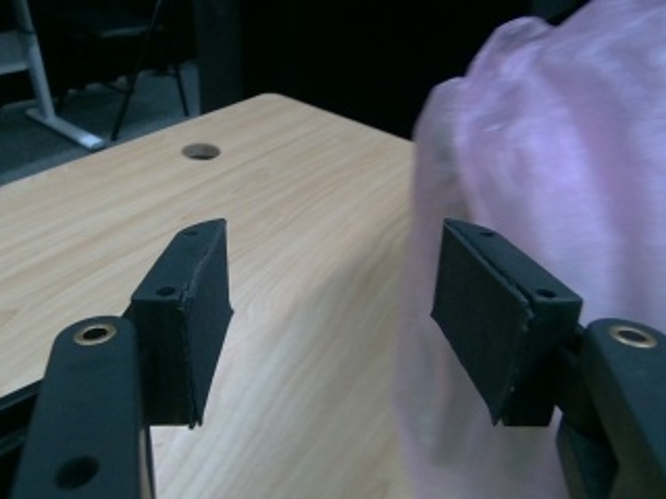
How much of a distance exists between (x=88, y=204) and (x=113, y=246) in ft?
0.259

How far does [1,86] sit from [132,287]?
7.303ft

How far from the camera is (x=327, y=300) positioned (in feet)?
1.290

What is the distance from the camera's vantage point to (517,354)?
7.9cm

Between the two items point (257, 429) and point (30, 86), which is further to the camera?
point (30, 86)

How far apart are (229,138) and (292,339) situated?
36.3cm

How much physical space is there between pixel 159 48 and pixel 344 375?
2614 mm

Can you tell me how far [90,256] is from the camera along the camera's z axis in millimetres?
389

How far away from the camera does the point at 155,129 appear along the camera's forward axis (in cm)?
202.5

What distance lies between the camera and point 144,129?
2.012m

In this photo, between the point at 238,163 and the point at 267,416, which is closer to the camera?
the point at 267,416

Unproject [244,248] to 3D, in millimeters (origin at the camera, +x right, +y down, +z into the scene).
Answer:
(-86, -1, 431)

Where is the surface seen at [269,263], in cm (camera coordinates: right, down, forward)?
(-6.0, 1.3, 42.0)

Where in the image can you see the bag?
[604,175]

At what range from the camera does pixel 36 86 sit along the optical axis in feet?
6.044

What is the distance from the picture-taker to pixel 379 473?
281mm

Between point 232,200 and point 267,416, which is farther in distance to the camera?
point 232,200

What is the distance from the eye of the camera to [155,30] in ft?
6.244
